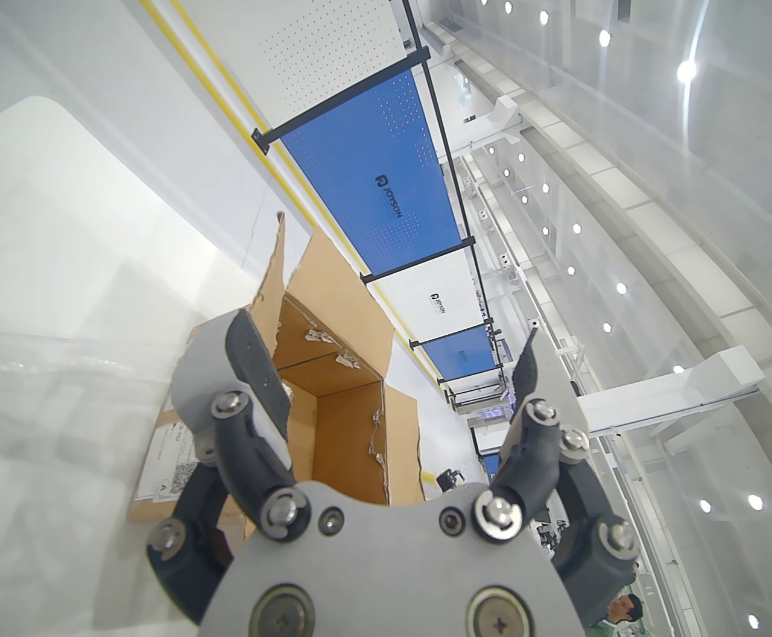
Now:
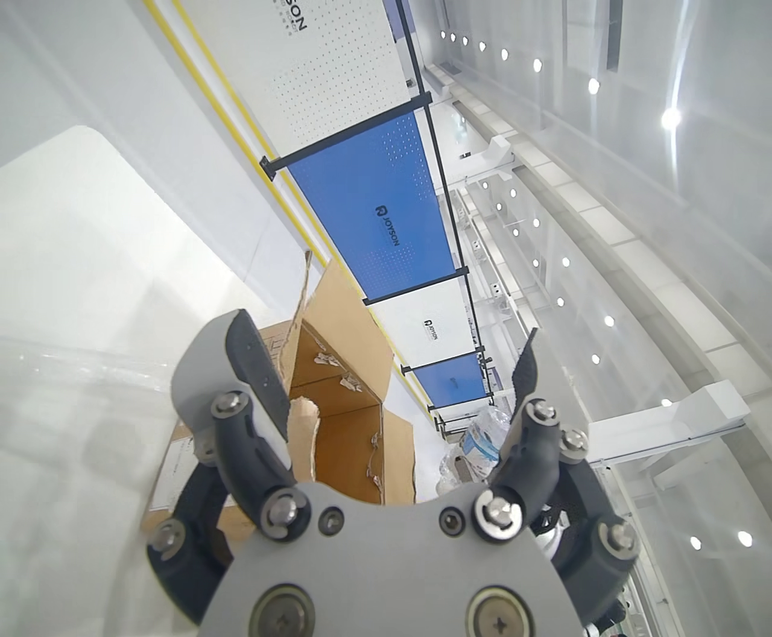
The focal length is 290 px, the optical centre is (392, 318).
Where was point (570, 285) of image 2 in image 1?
[582, 252]
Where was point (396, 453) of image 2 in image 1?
[399, 429]
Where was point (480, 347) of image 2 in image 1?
[489, 319]
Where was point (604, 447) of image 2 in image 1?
[613, 415]
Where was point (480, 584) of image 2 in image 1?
on the gripper
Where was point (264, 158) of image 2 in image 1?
[256, 130]
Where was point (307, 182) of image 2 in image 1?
[303, 154]
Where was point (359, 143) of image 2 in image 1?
[354, 109]
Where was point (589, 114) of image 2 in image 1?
[599, 68]
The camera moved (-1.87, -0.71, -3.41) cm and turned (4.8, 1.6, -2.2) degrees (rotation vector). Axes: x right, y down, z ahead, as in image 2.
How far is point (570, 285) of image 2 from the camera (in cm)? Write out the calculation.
In image 1: (582, 252)
Lens distortion: small
Without the rotation = (582, 252) rotated by (-4.8, -1.6, 2.2) degrees = (570, 285)
Disparity in x = 570 - 570 = 0 px, too small to triangulate
Estimated depth ≈ 592.4 cm
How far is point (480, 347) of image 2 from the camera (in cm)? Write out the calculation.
In image 1: (489, 319)
Lens distortion: small
Without the rotation = (489, 319) rotated by (-4.8, -1.6, 2.2) degrees = (480, 347)
Disparity in x = 480 - 480 = 0 px, too small to triangulate
Estimated depth ≈ 358.7 cm
